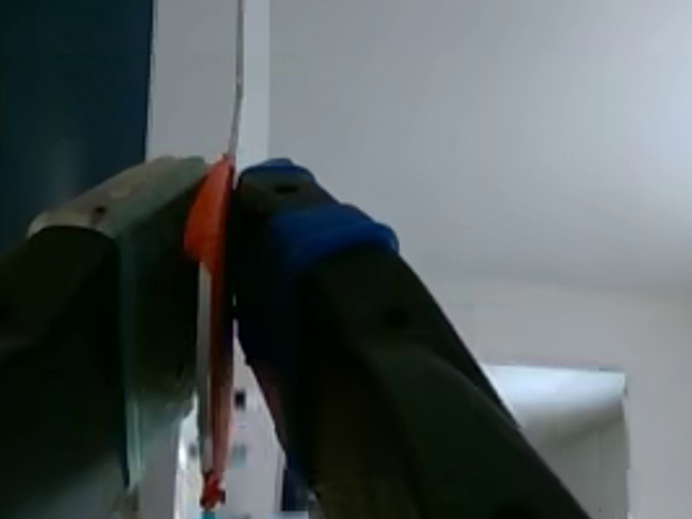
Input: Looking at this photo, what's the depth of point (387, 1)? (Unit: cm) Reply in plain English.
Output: The depth of point (387, 1) is 158.8 cm.
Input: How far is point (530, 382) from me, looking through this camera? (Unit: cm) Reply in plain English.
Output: The z-distance from the camera to point (530, 382) is 279.2 cm.
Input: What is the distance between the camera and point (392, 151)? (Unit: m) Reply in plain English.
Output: Point (392, 151) lies at roughly 2.105 m from the camera.
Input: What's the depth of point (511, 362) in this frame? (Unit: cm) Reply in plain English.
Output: The camera sees point (511, 362) at a depth of 276.8 cm.
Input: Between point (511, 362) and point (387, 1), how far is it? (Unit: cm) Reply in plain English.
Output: As the crow flies, point (387, 1) to point (511, 362) is 141.3 cm.
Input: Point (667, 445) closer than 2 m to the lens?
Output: No
